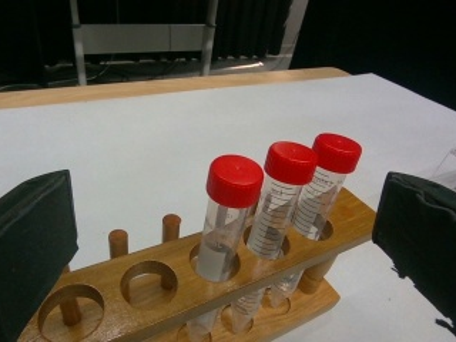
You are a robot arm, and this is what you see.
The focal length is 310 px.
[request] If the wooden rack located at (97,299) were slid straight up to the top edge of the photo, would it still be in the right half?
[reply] no
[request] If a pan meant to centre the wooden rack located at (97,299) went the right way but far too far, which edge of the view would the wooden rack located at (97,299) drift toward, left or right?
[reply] right
